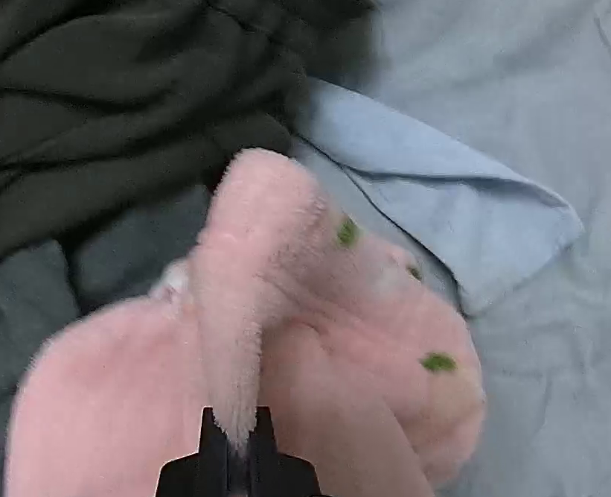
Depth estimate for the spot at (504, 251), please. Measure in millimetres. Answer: approx. 208 mm
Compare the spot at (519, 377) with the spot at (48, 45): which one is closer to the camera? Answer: the spot at (48, 45)
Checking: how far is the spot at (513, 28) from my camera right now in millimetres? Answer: approx. 213 mm
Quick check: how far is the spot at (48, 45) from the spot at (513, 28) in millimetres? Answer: approx. 229 mm
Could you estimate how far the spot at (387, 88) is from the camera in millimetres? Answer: approx. 228 mm
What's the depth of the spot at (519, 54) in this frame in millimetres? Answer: approx. 213 mm
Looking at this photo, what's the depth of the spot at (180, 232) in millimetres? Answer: approx. 192 mm
